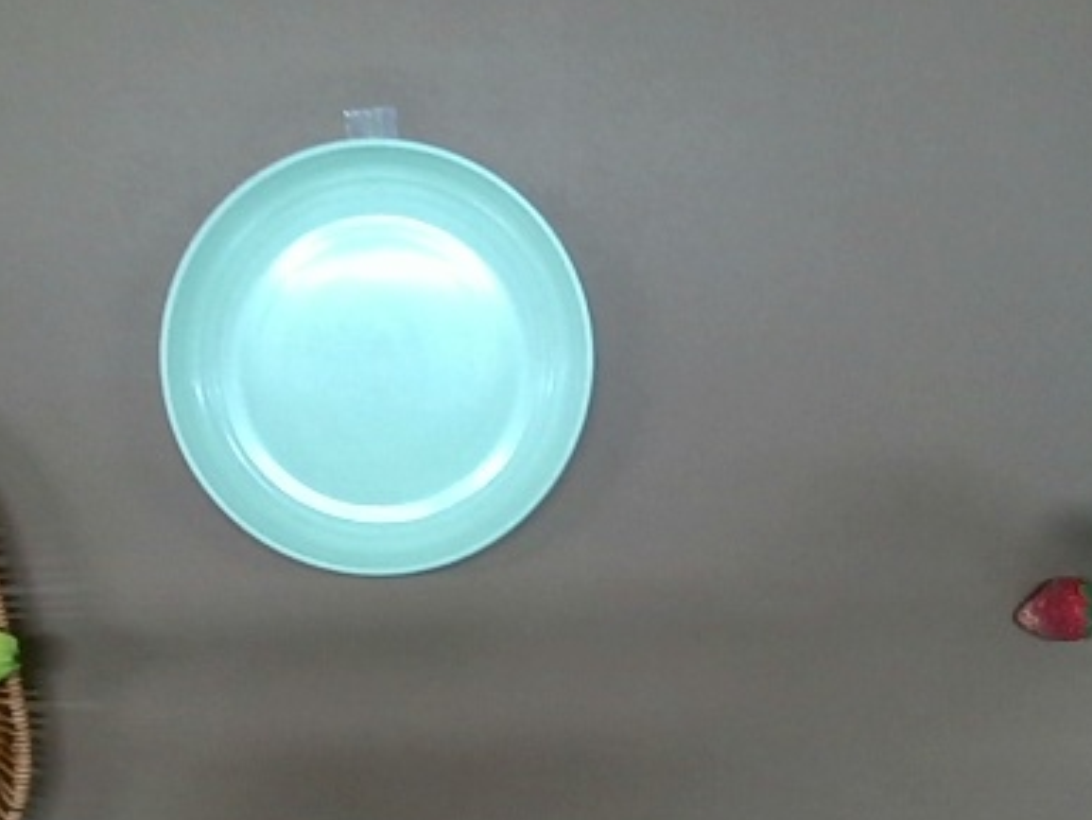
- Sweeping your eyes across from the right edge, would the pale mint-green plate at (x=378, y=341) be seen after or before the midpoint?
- After.
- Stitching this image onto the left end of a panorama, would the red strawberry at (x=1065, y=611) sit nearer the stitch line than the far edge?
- Yes.
